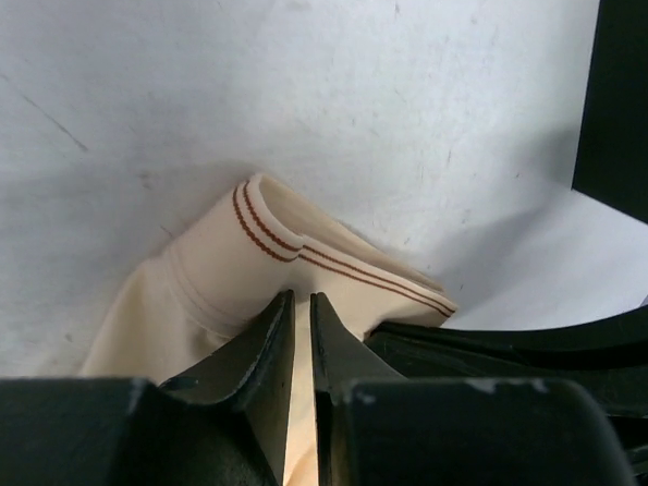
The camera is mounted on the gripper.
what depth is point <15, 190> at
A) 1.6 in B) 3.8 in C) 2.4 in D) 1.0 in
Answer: B) 3.8 in
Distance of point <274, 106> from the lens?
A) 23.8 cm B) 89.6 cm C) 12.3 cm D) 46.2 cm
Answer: C) 12.3 cm
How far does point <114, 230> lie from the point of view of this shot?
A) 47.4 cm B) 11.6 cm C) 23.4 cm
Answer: B) 11.6 cm
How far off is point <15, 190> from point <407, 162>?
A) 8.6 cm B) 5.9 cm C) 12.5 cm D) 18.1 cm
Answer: C) 12.5 cm
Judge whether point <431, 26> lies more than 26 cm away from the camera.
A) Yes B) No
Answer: B) No
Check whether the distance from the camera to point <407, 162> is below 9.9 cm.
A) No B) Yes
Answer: A) No
